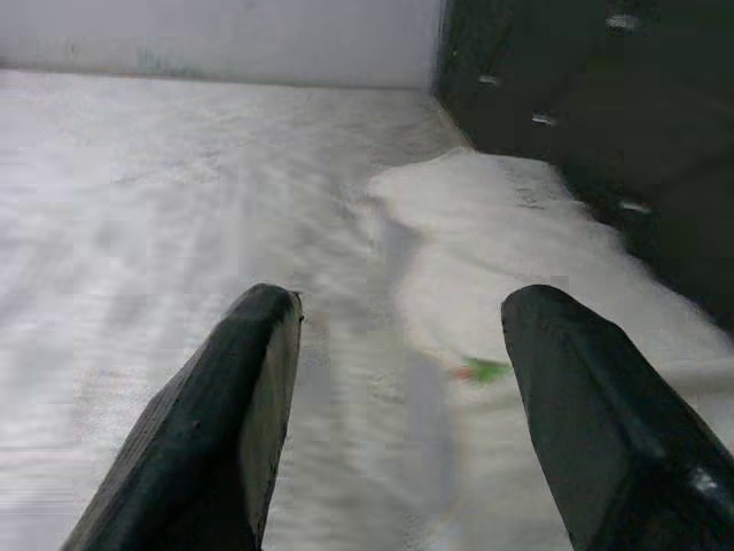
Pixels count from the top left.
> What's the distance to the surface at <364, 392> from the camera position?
54.7 centimetres
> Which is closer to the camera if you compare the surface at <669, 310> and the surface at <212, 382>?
The surface at <212, 382>
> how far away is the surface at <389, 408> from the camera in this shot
53.2 centimetres
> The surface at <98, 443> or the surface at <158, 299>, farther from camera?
The surface at <158, 299>
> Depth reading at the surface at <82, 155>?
94.1 centimetres
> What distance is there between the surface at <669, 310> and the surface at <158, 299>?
59.9 centimetres
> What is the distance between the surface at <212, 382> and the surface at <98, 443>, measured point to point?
49.4 centimetres
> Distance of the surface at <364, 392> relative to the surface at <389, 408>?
3.5 centimetres
